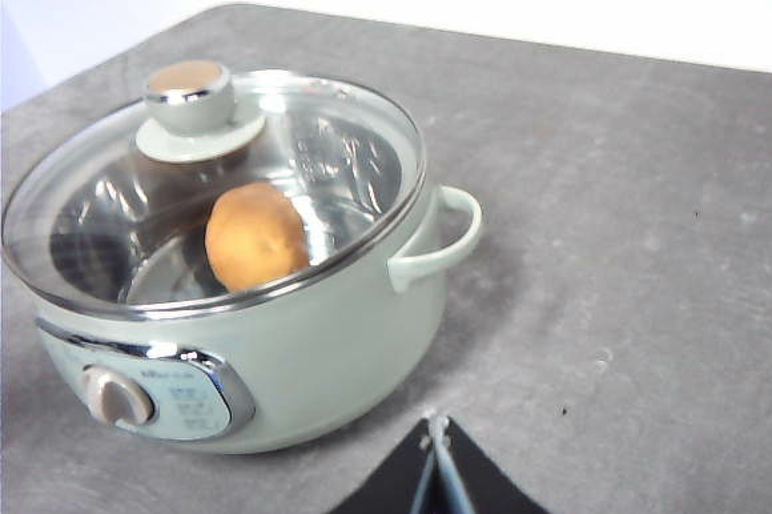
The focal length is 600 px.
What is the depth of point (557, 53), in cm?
74.5
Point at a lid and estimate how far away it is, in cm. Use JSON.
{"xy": [104, 223], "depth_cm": 38.7}
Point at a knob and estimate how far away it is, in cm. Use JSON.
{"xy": [113, 396], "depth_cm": 29.8}
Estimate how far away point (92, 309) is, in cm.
28.3
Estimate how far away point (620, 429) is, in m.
0.370
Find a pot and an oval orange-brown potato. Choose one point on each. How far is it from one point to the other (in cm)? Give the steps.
Pot: at (184, 362), depth ≈ 28.6 cm
Oval orange-brown potato: at (256, 232), depth ≈ 36.6 cm
Difference in the image plane ≈ 7.4 cm
Depth difference = 36.6 − 28.6 = 8.0 cm
Total distance = √(difference in the image plane² + depth difference²) = √(7.4² + 8.0²) = 10.9 cm
